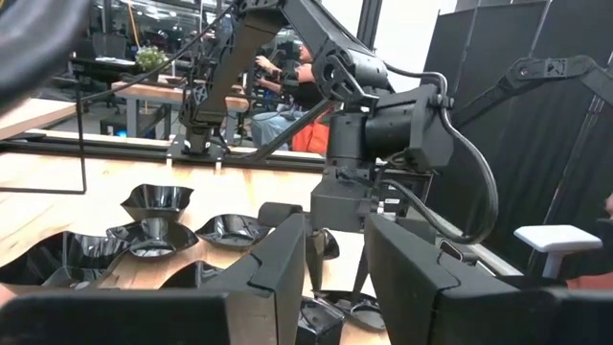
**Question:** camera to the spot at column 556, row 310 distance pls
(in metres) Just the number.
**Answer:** 0.035

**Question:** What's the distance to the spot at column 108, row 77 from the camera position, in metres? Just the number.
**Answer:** 3.463

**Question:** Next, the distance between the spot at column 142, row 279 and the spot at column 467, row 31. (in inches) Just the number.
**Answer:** 104.0

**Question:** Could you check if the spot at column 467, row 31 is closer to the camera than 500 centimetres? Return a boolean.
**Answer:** True

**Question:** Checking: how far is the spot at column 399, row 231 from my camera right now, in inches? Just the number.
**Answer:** 3.5

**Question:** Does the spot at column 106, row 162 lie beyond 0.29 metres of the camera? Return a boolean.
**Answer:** True

